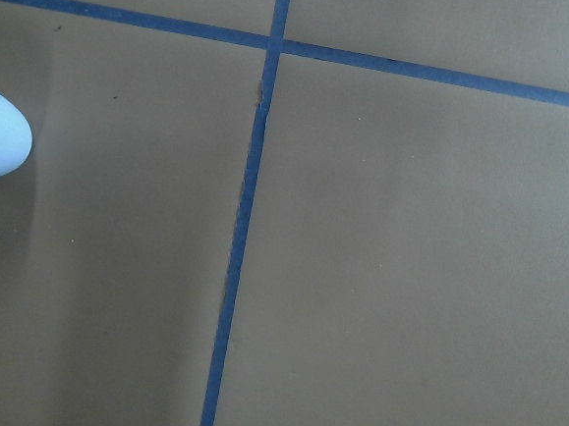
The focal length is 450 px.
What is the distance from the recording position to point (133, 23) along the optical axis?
0.33 meters

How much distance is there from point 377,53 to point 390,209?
0.386 ft

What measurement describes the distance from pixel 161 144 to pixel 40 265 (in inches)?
5.05

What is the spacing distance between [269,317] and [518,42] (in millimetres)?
281

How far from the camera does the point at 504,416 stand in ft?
1.17

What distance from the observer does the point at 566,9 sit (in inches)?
13.47

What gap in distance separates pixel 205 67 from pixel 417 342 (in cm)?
26.3

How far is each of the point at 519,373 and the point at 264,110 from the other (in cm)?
28.3

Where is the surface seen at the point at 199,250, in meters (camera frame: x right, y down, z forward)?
(-0.064, 0.029, 0.343)

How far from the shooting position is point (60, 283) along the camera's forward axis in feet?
1.12

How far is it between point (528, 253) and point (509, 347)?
75mm

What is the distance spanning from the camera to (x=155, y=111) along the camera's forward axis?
33.6 centimetres

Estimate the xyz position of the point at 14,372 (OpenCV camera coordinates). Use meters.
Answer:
(-0.204, 0.121, 0.343)

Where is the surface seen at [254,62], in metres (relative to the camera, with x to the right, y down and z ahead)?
(-0.023, -0.112, 0.336)

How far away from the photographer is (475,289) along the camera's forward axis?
0.35m

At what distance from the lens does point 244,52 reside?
0.34m

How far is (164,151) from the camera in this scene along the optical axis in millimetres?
338

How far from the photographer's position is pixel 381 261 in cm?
34.8
